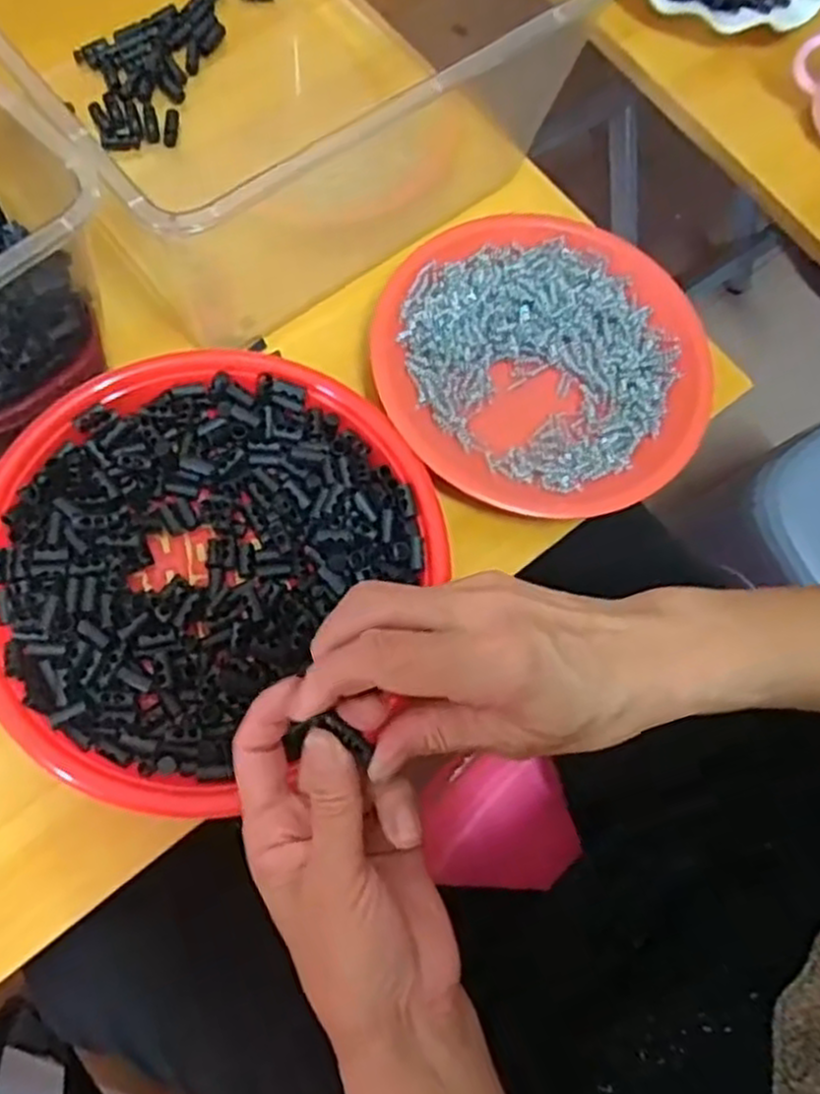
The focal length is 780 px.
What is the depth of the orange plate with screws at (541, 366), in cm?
46.0
